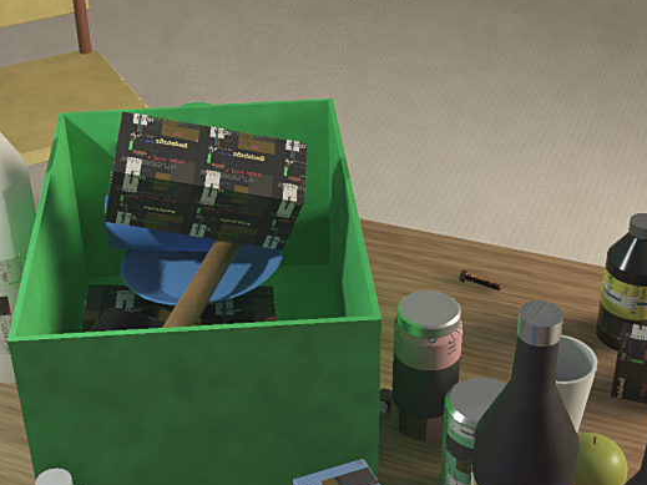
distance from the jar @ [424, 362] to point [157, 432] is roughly 10.1 inches
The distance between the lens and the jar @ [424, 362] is 42.0 inches.
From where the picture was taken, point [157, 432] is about 38.4 inches away.
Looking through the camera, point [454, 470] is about 39.8 inches away.
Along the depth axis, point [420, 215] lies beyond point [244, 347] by 74.3 inches.
